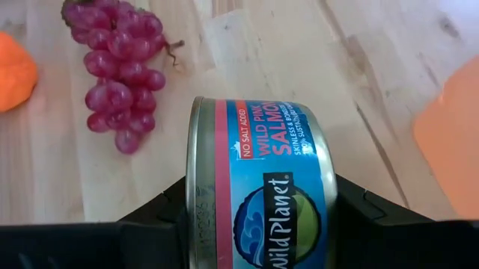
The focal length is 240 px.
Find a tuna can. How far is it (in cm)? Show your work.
Position in the image: (262, 190)
Edges: (186, 183), (335, 183)
Apparent size = 335 - 186 = 149 px
Actual size: about 4.4 cm
Depth = focal length * actual size / apparent size = 240 * 4.4 / 149 = 7.1 cm
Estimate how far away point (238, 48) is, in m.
0.202
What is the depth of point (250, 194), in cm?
6.8
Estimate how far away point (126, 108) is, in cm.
16.3
